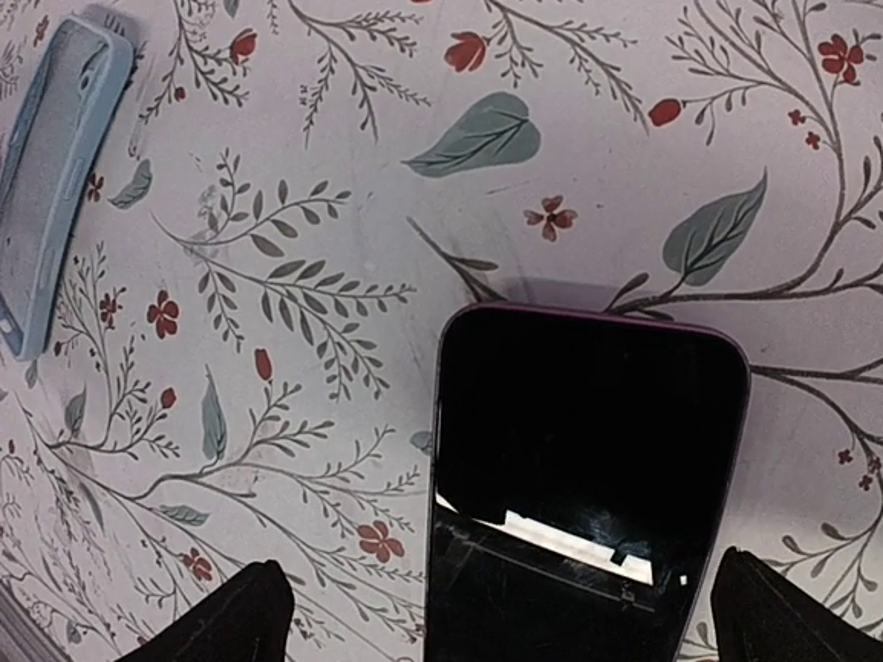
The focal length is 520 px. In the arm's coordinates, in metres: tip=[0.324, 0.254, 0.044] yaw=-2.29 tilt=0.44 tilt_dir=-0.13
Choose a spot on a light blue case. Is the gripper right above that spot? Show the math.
Light blue case: pixel (83, 71)
Going straight down, the gripper lands at: (526, 535)
Gap right in the image: about -0.185 m
Gap up in the image: about 0.160 m
Image right, in the arm's axes = (cos(yaw), sin(yaw)) = (cos(-2.29), sin(-2.29)) = (-0.659, -0.752)
Image up, in the arm's axes = (-sin(yaw), cos(yaw)) = (0.752, -0.659)
Move = gap right * image right + gap up * image up = -0.185 * (-0.659, -0.752) + 0.160 * (0.752, -0.659) = (0.242, 0.034) m
Goal = tip + move = (0.324, 0.254) + (0.242, 0.034) = (0.566, 0.288) m
Length of the move = sqrt(0.242^2 + 0.034^2) = 0.244 m
Lined up (within 0.02 m)? 0.244 >= 0.02, so no
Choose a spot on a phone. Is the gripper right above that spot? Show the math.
Phone: pixel (589, 427)
Going straight down, the gripper lands at: (526, 535)
Gap right in the image: about 0.014 m
Gap up in the image: about 0.028 m
Image right, in the arm's axes = (cos(yaw), sin(yaw)) = (cos(-2.29), sin(-2.29)) = (-0.659, -0.752)
Image up, in the arm's axes = (-sin(yaw), cos(yaw)) = (0.752, -0.659)
Move = gap right * image right + gap up * image up = 0.014 * (-0.659, -0.752) + 0.028 * (0.752, -0.659) = (0.012, -0.029) m
Goal = tip + move = (0.324, 0.254) + (0.012, -0.029) = (0.336, 0.225) m
Length of the move = sqrt(0.012^2 + (-0.029)^2) = 0.031 m
Lined up (within 0.02 m)? 0.031 >= 0.02, so no
